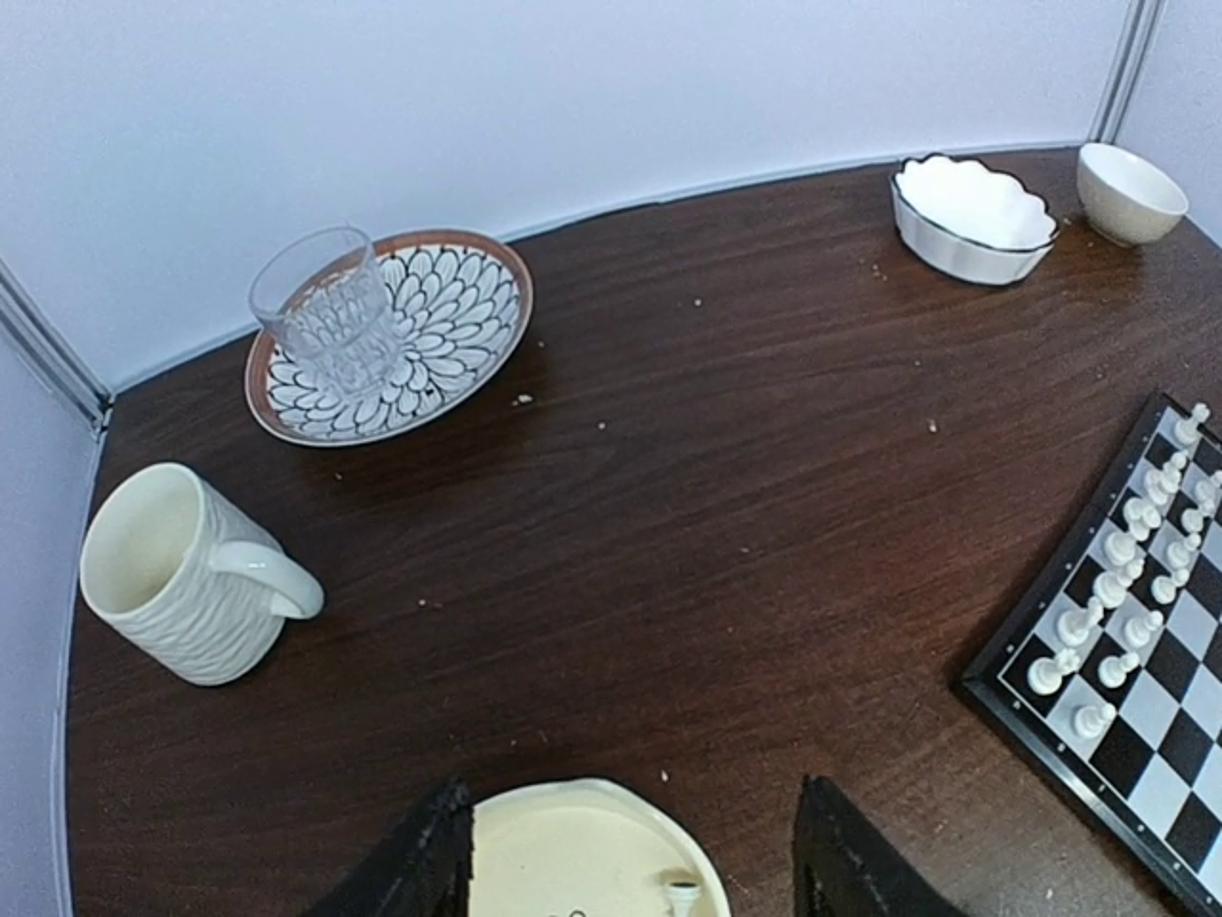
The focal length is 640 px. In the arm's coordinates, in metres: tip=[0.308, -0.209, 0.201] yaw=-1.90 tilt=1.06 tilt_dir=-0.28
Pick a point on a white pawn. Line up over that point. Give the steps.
White pawn: at (1045, 673)
Where the gripper would land: (666, 855)
Offset right in the picture ≈ 0.181 m
Offset up in the picture ≈ 0.062 m
Picture right, in the arm's axes = (cos(yaw), sin(yaw)) = (cos(-1.90), sin(-1.90)) = (-0.323, -0.946)
Picture up, in the arm's axes = (-sin(yaw), cos(yaw)) = (0.946, -0.323)
Move = offset right × picture right + offset up × picture up = 0.181 × (-0.323, -0.946) + 0.062 × (0.946, -0.323) = (0.000, -0.191) m
Target = tip + move = (0.308, -0.209) + (0.000, -0.191) = (0.308, -0.400) m
Length of the move = √(0.000² + (-0.191)²) = 0.191 m
Already lined up (within 0.02 m)? 0.191 ≥ 0.02, so no
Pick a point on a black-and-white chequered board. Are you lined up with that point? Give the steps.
Black-and-white chequered board: at (1148, 778)
Where the gripper would land: (666, 855)
Offset right in the picture ≈ 0.234 m
Offset up in the picture ≈ 0.001 m
Picture right, in the arm's axes = (cos(yaw), sin(yaw)) = (cos(-1.90), sin(-1.90)) = (-0.323, -0.946)
Picture up, in the arm's axes = (-sin(yaw), cos(yaw)) = (0.946, -0.323)
Move = offset right × picture right + offset up × picture up = 0.234 × (-0.323, -0.946) + 0.001 × (0.946, -0.323) = (-0.075, -0.222) m
Target = tip + move = (0.308, -0.209) + (-0.075, -0.222) = (0.233, -0.431) m
Length of the move = √((-0.075)² + (-0.222)²) = 0.234 m
Lined up (within 0.02 m)? 0.234 ≥ 0.02, so no
